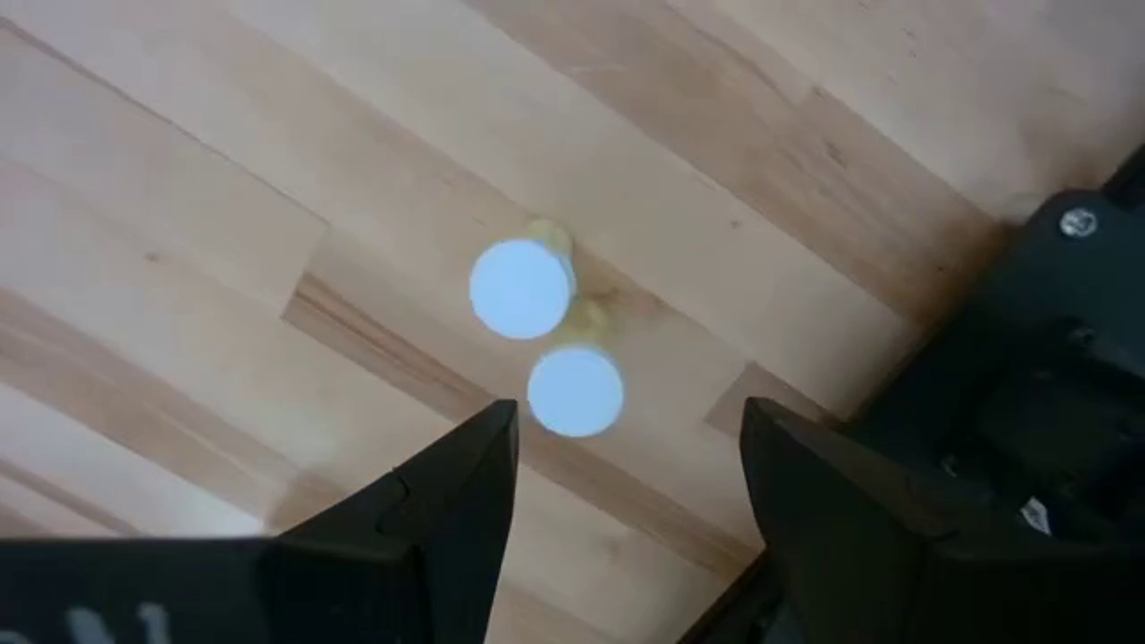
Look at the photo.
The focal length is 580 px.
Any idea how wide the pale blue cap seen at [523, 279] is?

2.6 centimeters, roughly.

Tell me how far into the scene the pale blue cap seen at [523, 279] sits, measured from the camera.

About 14.7 centimeters from the camera.

